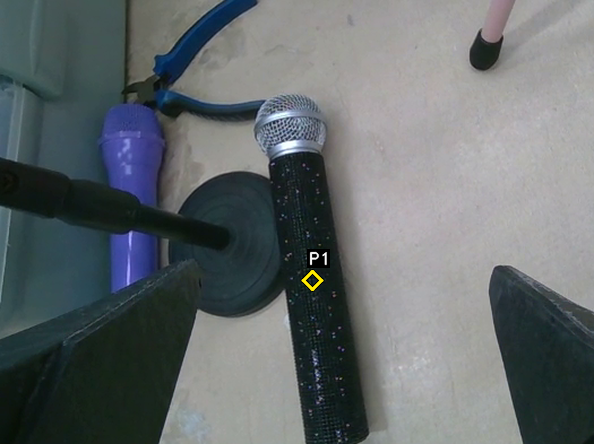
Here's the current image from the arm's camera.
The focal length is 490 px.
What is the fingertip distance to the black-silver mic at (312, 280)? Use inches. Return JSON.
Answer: {"result_in": 6.5}
